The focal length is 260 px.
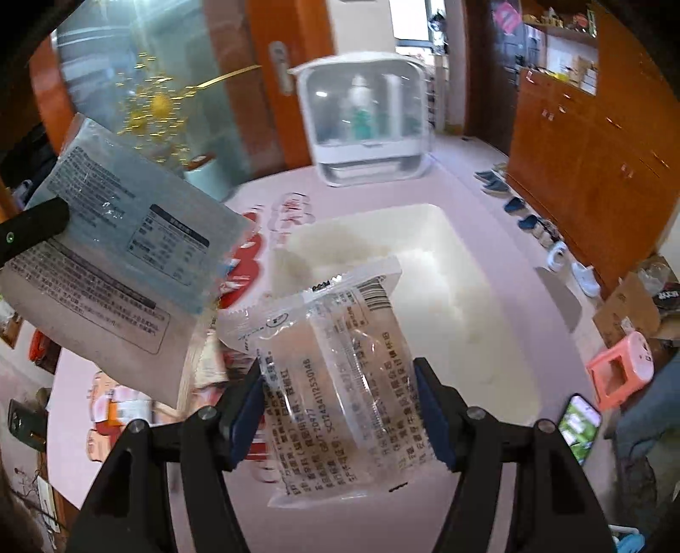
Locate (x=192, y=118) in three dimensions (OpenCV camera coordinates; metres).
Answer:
(-0.408, -0.479, 0.510)

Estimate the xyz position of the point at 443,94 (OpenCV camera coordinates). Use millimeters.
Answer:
(1173, -2267, 2162)

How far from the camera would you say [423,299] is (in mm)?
354

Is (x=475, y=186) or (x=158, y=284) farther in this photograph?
(x=475, y=186)

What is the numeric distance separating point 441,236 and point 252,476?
0.406 meters

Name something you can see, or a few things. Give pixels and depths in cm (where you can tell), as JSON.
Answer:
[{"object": "white bin", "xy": [468, 264], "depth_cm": 28.7}, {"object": "clear packet", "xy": [336, 383]}, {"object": "phone", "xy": [578, 430]}, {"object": "blue snack bag", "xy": [123, 255], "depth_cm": 10.3}]

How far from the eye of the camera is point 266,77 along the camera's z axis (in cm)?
46.6

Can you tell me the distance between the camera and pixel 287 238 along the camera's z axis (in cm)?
36.3

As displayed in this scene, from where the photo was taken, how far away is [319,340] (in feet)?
0.349

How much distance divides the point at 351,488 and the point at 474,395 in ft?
0.784

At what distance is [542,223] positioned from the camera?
1.300 meters

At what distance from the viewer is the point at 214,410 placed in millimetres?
73

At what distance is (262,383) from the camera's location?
9.9 centimetres

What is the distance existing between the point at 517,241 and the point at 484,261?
1.350 metres

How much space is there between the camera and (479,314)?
27.7cm

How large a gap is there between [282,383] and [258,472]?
0.787 feet

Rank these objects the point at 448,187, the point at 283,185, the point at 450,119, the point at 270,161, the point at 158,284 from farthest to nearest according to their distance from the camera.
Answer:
the point at 450,119
the point at 270,161
the point at 283,185
the point at 448,187
the point at 158,284

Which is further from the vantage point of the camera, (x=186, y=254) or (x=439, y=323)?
(x=439, y=323)
